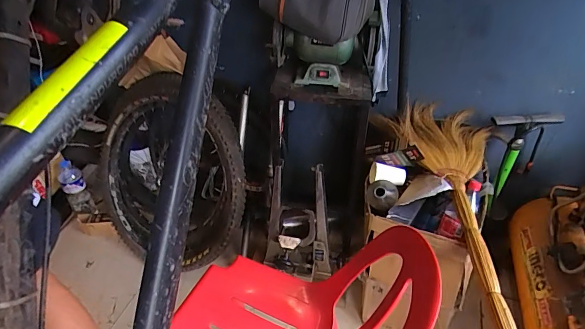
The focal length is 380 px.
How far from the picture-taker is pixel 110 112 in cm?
148.2

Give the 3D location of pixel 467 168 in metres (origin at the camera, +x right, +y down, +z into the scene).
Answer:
(0.506, 0.011, 1.104)

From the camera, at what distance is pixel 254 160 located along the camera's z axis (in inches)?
62.16

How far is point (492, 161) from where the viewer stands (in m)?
1.24

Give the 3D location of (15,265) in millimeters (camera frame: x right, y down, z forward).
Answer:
(-195, 71, 270)

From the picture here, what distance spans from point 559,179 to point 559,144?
168 mm

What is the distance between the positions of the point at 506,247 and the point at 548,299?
338mm

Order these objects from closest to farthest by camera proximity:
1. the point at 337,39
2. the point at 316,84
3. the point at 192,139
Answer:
the point at 192,139 → the point at 337,39 → the point at 316,84

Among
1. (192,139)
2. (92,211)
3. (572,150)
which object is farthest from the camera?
(92,211)

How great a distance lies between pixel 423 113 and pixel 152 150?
1.03 m

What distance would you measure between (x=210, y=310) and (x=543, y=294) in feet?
3.01

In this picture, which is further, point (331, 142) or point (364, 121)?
point (331, 142)

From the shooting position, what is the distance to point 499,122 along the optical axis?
114.0cm

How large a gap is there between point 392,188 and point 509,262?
0.67 meters

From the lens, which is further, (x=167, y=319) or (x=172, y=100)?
(x=172, y=100)

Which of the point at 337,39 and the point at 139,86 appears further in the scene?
the point at 139,86

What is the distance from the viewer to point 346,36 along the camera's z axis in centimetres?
95.9

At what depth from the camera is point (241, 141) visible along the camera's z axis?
1.31m

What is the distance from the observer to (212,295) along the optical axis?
3.025 ft

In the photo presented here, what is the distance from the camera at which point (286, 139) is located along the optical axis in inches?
56.19

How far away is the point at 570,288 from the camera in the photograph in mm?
1002

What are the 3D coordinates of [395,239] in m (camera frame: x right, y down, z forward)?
(0.185, 0.134, 0.686)

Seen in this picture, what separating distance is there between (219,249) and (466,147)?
2.746ft
